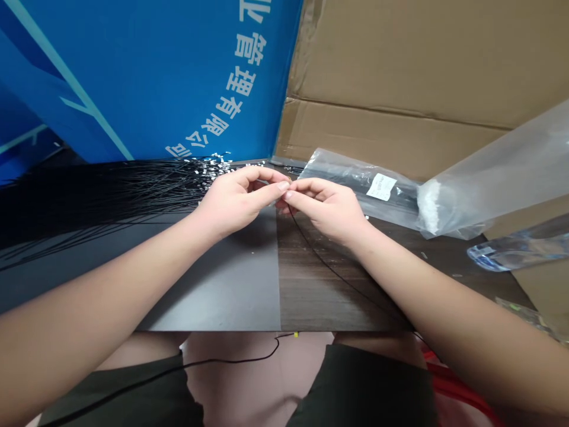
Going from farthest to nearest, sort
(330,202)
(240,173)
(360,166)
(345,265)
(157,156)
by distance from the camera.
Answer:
(360,166) → (157,156) → (345,265) → (330,202) → (240,173)

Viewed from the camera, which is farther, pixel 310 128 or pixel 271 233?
pixel 310 128

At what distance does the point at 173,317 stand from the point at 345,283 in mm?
226

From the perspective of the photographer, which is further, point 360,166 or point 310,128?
point 360,166

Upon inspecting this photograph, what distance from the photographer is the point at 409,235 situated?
0.376 metres

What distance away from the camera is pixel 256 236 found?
0.309 meters

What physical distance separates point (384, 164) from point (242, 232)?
0.380 m

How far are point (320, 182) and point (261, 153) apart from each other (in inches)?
11.55

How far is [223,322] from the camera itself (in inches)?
8.24

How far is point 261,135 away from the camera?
42.7 cm

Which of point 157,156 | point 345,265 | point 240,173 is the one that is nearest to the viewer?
point 240,173

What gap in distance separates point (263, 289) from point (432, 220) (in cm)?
34.2

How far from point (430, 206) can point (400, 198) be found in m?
0.078

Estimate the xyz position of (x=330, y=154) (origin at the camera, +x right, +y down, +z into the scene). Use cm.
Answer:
(10.1, -17.4, 43.7)

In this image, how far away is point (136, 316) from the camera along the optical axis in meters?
0.172

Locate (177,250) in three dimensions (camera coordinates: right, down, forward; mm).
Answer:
(-109, 50, 181)

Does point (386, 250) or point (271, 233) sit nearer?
point (386, 250)

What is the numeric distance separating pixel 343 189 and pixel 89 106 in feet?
1.310

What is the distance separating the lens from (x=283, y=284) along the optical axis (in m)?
0.256

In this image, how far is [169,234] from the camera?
0.602ft

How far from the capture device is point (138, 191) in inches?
12.29

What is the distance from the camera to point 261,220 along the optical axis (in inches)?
13.24

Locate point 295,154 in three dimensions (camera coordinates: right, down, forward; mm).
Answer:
(25, -184, 456)
